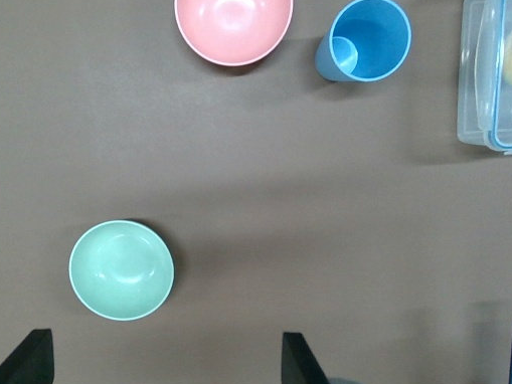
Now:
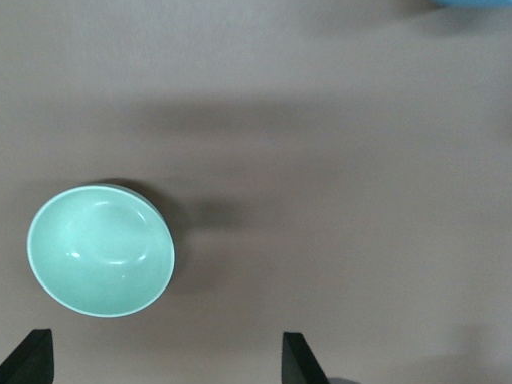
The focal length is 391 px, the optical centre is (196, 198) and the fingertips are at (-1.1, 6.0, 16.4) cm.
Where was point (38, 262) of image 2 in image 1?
[76, 280]
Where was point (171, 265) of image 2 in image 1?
[172, 277]
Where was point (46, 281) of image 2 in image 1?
[82, 295]
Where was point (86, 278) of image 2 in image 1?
[109, 291]
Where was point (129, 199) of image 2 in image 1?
[139, 231]
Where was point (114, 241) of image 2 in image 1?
[129, 263]
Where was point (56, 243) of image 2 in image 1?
[89, 266]
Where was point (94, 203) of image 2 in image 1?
[114, 236]
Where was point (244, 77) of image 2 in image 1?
[211, 140]
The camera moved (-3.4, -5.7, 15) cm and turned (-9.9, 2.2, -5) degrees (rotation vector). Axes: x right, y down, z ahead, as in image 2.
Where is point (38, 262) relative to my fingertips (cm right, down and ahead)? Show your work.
In image 1: (76, 280)
Lens distortion: small
Corrected for the turn = (76, 280) rotated by (9.9, -2.2, 5) degrees = (58, 201)
Shift in y = 201 − 262 = -61 px
Pixels from centre = 201 − 198 = 3 px
Depth = (focal length × move down − pixels from centre × move ahead) / shift = (391 × (-5.7) − 3 × 15) / (-61) = (-2228.7 − 45) / (-61) = -2273.7 / (-61) = 37.3 cm
Right of the camera = (x − centre x) × depth / focal length = (38 − 196) × 37.3 / 391 = -15.1 cm
Down from the camera = (y − centre y) × depth / focal length = (262 − 198) × 37.3 / 391 = 6.1 cm
From the fingertips = (right, down, depth) − fingertips = (-15.1, 6.1, 37.3) − (-1.1, 6.0, 16.4) = (-14.0, 0.1, 20.9) cm
Would closing now pinch that exact spot? no
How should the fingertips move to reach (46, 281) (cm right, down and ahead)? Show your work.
In image 1: (82, 295)
Lens distortion: small
Corrected for the turn = (82, 295) rotated by (9.9, -2.2, 5) degrees = (64, 216)
Shift in y = 216 − 281 = -65 px
Pixels from centre = 216 − 198 = 18 px
Depth = (focal length × move down − pixels from centre × move ahead) / shift = (391 × (-5.7) − 18 × 15) / (-65) = (-2228.7 − 270) / (-65) = -2498.7 / (-65) = 38.4 cm
Right of the camera ≈ -14.9 cm
Down from the camera ≈ 8.3 cm
From the fingertips = (right, down, depth) − fingertips = (-14.9, 8.3, 38.4) − (-1.1, 6.0, 16.4) = (-13.8, 2.3, 22.0) cm
Would closing now pinch that exact spot? no
